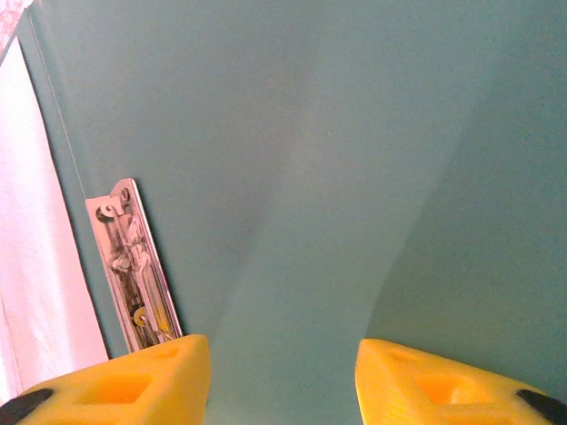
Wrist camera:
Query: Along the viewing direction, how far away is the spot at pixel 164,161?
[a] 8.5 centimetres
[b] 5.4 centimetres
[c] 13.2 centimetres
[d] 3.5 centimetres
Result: c
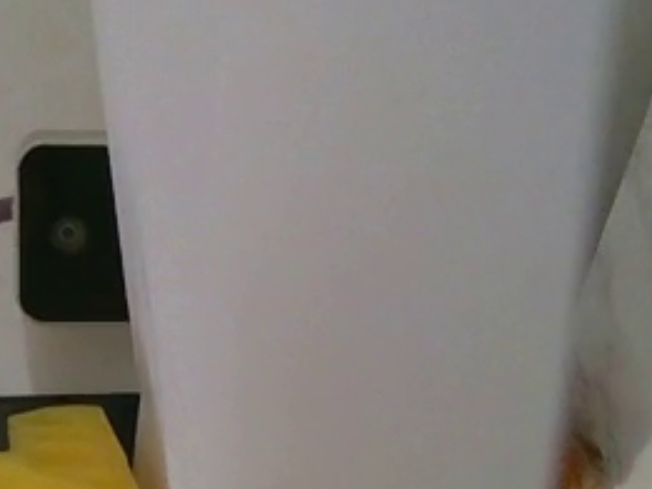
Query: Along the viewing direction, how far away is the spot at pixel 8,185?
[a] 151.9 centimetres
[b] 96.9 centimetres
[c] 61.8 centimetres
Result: c
